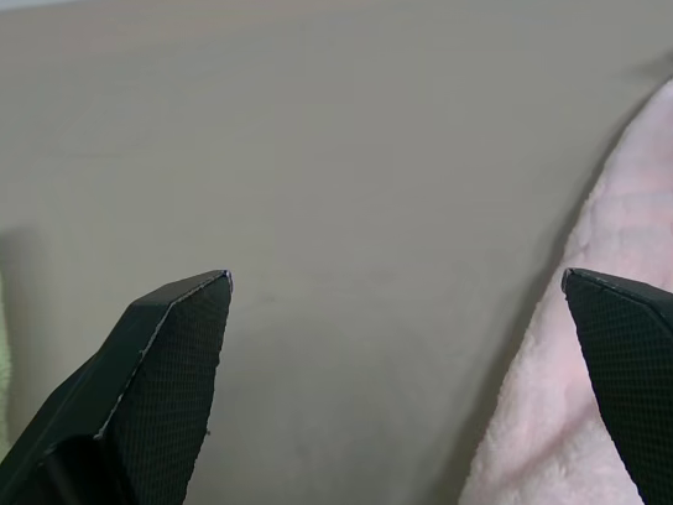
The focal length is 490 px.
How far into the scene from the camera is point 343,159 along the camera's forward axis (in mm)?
313

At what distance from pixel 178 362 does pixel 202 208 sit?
212 mm

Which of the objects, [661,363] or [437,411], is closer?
[661,363]

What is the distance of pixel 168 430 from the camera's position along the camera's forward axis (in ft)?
0.241

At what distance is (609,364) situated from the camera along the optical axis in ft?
0.280

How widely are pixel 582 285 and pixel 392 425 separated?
0.104m

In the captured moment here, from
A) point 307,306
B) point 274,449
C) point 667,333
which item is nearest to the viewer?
point 667,333

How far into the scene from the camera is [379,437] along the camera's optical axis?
0.572ft

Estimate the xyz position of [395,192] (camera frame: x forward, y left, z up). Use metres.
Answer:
(0.284, -0.035, 0.035)

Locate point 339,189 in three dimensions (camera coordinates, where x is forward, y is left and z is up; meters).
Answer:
(0.287, -0.002, 0.037)

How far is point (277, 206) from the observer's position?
27.8 cm

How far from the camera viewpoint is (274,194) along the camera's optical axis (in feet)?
0.941

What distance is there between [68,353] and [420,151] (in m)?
0.227

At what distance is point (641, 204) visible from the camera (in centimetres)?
25.4

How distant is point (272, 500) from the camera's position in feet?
0.524

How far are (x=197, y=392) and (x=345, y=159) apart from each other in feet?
0.802

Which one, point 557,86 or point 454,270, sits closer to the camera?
point 454,270

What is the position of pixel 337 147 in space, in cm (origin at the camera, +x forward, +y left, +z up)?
(32.3, -0.1, 7.0)

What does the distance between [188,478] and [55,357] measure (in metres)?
0.159

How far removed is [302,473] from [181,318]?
10.8 centimetres

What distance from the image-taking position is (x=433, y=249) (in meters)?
0.246

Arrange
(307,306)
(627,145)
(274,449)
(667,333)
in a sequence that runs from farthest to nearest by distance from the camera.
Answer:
(627,145) → (307,306) → (274,449) → (667,333)

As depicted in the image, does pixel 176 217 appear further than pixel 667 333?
Yes
